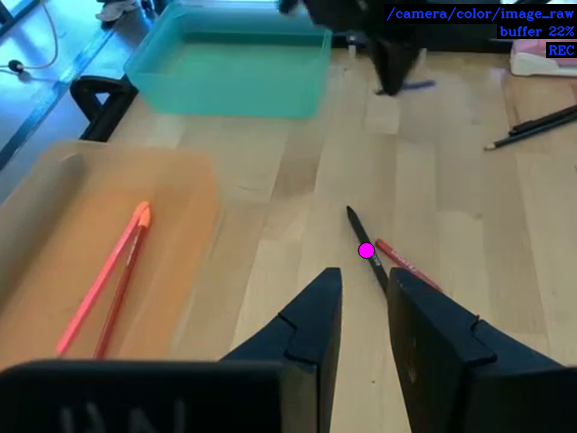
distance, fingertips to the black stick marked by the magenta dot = 29 cm
